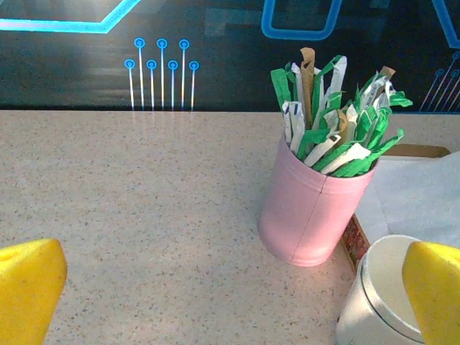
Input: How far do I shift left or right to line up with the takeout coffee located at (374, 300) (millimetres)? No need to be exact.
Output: right: 111
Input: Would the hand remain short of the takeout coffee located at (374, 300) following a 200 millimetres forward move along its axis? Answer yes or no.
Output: no
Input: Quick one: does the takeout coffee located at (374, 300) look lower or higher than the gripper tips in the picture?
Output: lower
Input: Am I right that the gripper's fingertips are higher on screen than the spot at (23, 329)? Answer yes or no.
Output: yes
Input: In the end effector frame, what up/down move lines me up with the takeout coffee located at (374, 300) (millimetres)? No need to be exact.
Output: down: 161
